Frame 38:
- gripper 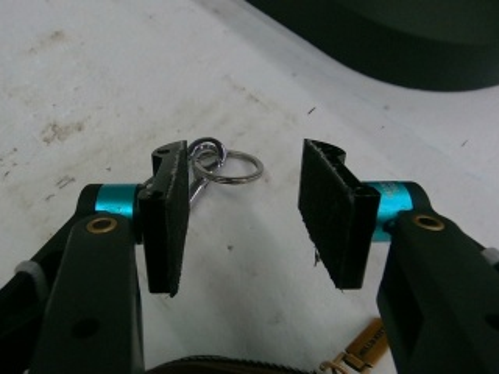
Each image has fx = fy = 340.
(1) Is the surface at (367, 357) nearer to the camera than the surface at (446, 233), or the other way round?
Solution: the surface at (446, 233)
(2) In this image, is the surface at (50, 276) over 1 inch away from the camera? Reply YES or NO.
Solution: YES
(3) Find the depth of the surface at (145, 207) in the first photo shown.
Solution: approx. 3.0 inches
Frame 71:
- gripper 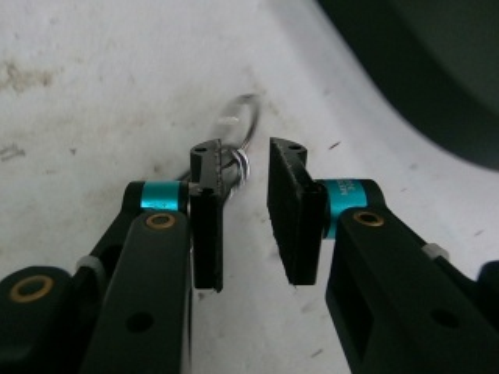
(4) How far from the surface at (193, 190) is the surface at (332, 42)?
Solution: approx. 4.6 inches
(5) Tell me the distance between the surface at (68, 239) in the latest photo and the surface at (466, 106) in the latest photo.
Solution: approx. 6.1 inches
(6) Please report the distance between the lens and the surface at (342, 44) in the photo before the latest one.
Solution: approx. 7.1 inches
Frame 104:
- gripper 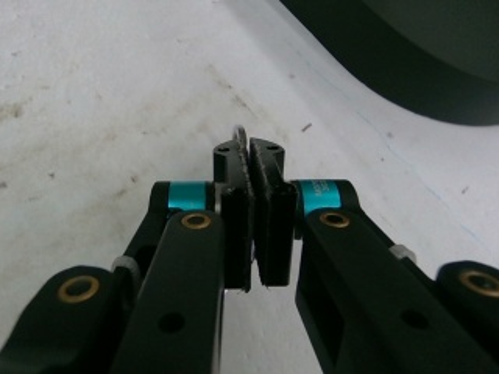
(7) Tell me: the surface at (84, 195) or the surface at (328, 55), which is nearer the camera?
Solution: the surface at (84, 195)
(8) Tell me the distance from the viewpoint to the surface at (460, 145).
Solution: approx. 6.1 inches
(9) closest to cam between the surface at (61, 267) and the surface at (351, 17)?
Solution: the surface at (61, 267)
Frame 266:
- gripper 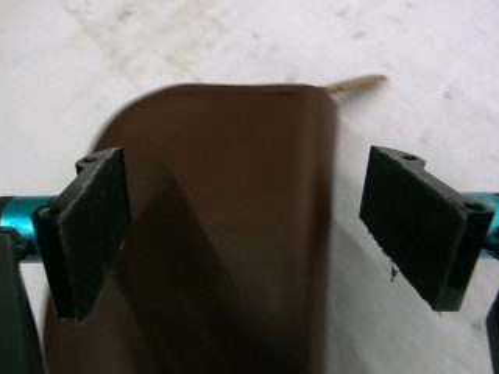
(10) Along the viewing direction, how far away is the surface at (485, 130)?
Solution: approx. 4.6 inches
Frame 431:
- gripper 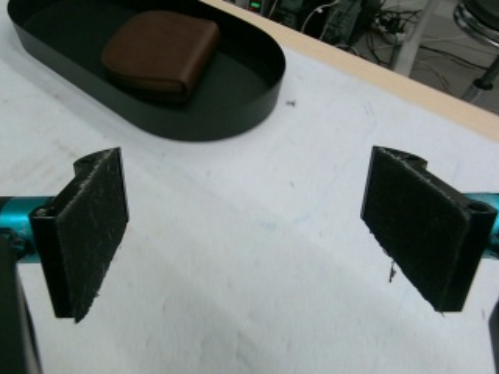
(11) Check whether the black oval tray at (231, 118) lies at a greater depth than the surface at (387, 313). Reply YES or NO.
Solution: YES
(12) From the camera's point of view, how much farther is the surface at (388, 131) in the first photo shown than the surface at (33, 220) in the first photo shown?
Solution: approx. 1.0 inches
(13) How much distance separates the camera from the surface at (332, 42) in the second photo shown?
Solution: approx. 6.4 inches
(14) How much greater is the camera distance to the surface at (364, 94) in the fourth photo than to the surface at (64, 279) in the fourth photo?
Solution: approx. 2.7 inches
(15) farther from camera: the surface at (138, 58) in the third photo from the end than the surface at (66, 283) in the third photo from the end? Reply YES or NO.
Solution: YES
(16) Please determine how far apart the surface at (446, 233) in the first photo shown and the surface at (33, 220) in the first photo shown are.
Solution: approx. 5.9 inches
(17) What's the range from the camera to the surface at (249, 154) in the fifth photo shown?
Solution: approx. 10.2 inches
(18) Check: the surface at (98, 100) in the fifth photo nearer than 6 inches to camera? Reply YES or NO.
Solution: NO
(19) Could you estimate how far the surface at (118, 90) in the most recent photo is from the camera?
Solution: approx. 9.7 inches
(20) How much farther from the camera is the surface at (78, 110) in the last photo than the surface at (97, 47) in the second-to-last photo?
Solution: 3.5 inches
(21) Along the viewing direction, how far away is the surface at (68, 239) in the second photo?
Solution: approx. 4.2 inches
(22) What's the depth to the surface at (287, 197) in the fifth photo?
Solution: approx. 9.4 inches
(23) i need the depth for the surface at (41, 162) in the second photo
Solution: approx. 4.4 inches
